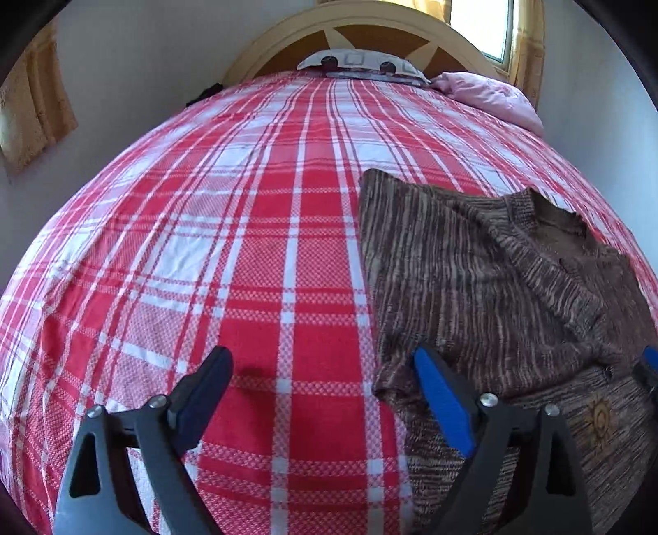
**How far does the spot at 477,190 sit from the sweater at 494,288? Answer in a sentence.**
The distance is about 0.149 m.

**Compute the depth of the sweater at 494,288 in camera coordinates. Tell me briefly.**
About 0.137 m.

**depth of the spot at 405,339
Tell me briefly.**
Looks like 0.119 m.

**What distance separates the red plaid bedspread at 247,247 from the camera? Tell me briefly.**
About 0.168 m.

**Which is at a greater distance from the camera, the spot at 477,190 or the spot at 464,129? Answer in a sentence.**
The farther one is the spot at 464,129.

